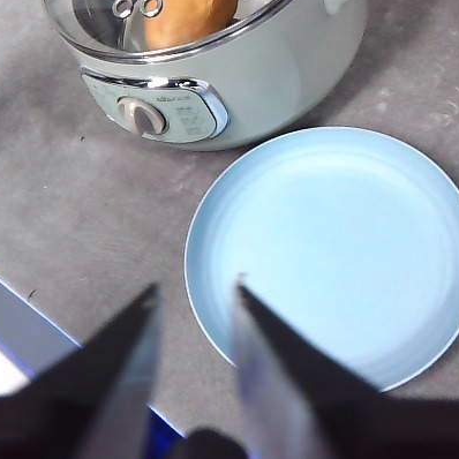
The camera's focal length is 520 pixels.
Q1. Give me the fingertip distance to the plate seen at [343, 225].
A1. 10.8 inches

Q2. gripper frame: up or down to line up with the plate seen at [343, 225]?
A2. down

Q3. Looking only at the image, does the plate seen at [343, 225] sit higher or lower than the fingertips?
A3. higher

